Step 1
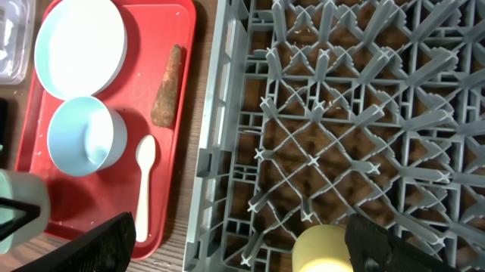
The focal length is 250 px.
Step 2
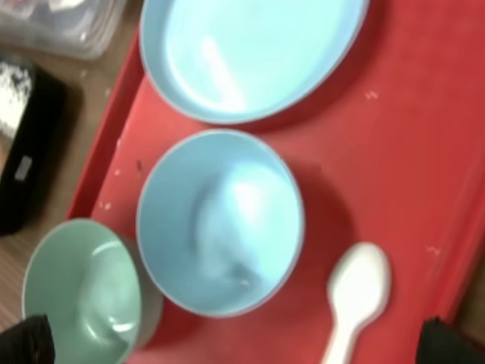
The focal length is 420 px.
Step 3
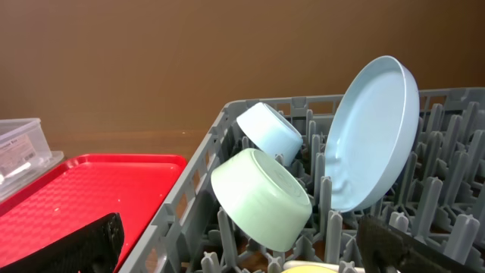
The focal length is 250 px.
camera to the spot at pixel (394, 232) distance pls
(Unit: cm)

7.6 cm

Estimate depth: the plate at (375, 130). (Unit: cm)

30.1 cm

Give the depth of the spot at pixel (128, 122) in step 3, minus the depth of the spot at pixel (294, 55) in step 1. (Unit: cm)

37.4 cm

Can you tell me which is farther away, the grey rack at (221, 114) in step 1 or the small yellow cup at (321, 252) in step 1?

the grey rack

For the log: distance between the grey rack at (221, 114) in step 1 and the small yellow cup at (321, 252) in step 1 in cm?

17.1 cm

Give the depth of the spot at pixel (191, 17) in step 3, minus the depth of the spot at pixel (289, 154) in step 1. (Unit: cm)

22.6 cm

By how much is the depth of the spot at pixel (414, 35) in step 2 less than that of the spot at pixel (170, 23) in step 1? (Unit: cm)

10.7 cm

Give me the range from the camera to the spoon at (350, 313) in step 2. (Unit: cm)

26.5 cm

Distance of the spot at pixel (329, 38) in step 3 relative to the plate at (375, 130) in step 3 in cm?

29.5 cm

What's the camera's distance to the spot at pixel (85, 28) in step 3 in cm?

59.3 cm

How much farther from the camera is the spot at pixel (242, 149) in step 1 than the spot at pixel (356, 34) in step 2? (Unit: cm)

5.5 cm

